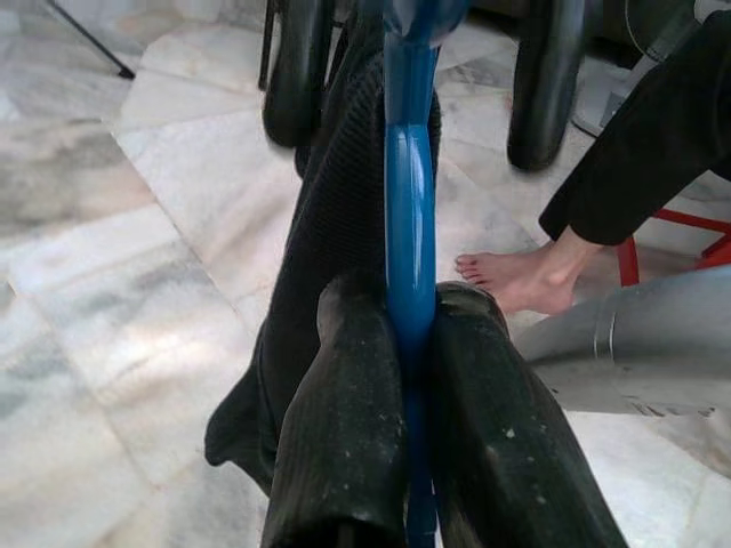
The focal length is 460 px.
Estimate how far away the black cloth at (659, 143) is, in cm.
65.2
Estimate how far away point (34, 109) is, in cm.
106.3
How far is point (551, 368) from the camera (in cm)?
39.9
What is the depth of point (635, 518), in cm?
80.9
